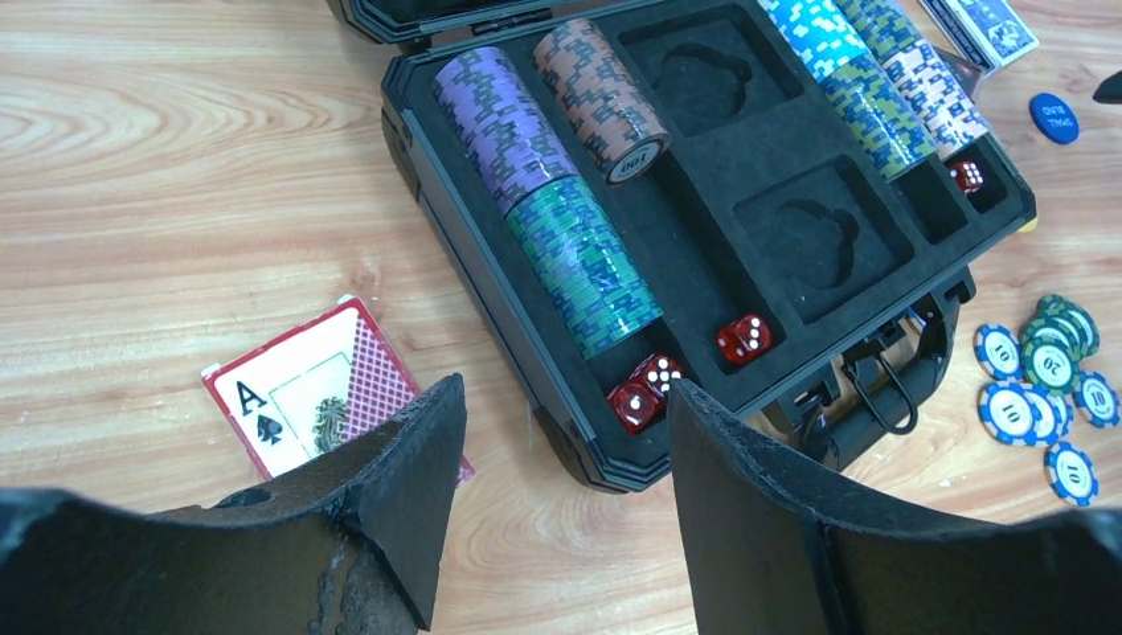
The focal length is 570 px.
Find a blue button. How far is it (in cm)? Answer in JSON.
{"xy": [1053, 118], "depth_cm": 46.9}
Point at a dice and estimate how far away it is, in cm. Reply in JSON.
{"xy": [745, 336], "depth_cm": 25.8}
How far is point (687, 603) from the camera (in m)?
0.26
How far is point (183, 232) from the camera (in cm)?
24.7
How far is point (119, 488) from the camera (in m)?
0.21
